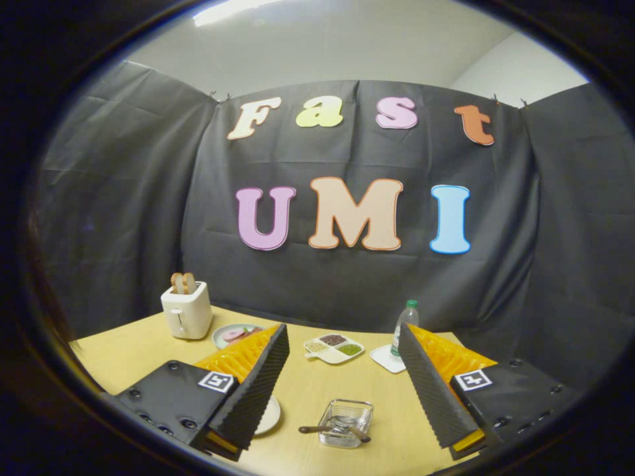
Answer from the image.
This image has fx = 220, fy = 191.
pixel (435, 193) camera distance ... 664 millimeters
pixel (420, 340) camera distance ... 102 millimeters
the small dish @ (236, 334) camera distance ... 638 millimeters
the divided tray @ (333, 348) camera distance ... 597 millimeters
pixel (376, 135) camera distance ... 702 millimeters
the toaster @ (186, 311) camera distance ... 540 millimeters
